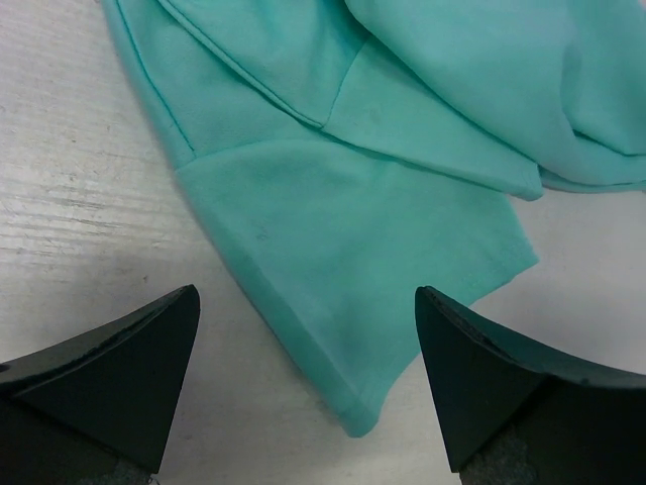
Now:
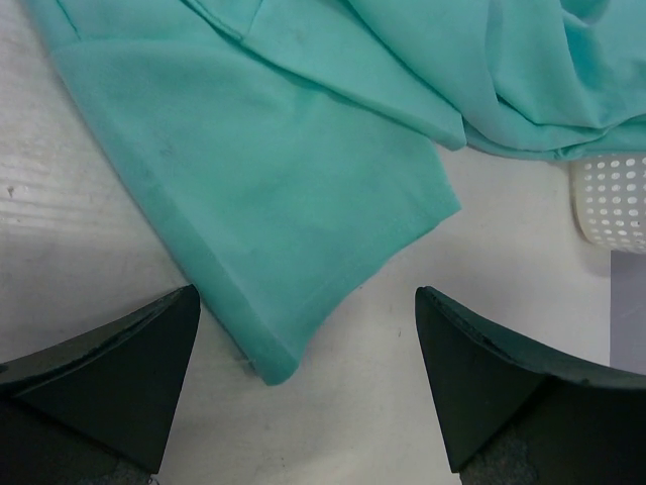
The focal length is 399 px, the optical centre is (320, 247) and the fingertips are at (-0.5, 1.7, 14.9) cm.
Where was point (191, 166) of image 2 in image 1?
[281, 246]
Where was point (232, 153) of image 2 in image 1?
[316, 229]
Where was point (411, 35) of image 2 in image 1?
[481, 100]
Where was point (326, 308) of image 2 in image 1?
[402, 362]
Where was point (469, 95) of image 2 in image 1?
[545, 144]
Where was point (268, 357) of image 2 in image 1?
[350, 412]
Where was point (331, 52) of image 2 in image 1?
[404, 125]
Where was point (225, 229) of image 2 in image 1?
[311, 298]
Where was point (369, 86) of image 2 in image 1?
[441, 152]
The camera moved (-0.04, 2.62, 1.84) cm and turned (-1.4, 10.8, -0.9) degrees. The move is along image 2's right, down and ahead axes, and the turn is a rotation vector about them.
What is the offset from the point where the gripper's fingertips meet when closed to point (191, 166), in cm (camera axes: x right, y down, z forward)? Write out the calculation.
Match in image 1: (281, 246)
Lens distortion: small
Corrected for the turn = (281, 246) rotated by (1.4, -10.8, 0.9) degrees = (203, 235)
Parallax in y = 235 - 166 = 69 px
Pixels from centre = 235 - 247 = -12 px
Depth = (focal length · move down - pixels from centre · move ahead) / parallax = (399 · 2.62 - (-12) · 1.84) / 69 = (1045.38 - (-22.08)) / 69 = 1067.46 / 69 = 15.5 cm
Right of the camera = (x - centre x) · depth / focal length = (191 - 320) · 15.5 / 399 = -5.0 cm
Down from the camera = (y - centre y) · depth / focal length = (166 - 247) · 15.5 / 399 = -3.1 cm
From the fingertips = (right, down, depth) - fingertips = (-5.0, -3.1, 15.5) - (-0.5, 1.7, 14.9) = (-4.5, -4.8, 0.6) cm
If I closed now, would that point be between the fingertips? no
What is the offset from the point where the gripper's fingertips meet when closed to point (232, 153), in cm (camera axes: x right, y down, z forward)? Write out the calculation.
Match in image 1: (316, 229)
Lens distortion: small
Corrected for the turn = (316, 229) rotated by (1.4, -10.8, 0.9) degrees = (240, 218)
Parallax in y = 218 - 153 = 65 px
Pixels from centre = 218 - 247 = -29 px
Depth = (focal length · move down - pixels from centre · move ahead) / parallax = (399 · 2.62 - (-29) · 1.84) / 65 = (1045.38 - (-53.36)) / 65 = 1098.74 / 65 = 16.9 cm
Right of the camera = (x - centre x) · depth / focal length = (232 - 320) · 16.9 / 399 = -3.7 cm
Down from the camera = (y - centre y) · depth / focal length = (153 - 247) · 16.9 / 399 = -4.0 cm
From the fingertips = (right, down, depth) - fingertips = (-3.7, -4.0, 16.9) - (-0.5, 1.7, 14.9) = (-3.2, -5.7, 2.0) cm
If I closed now, would that point be between the fingertips? no
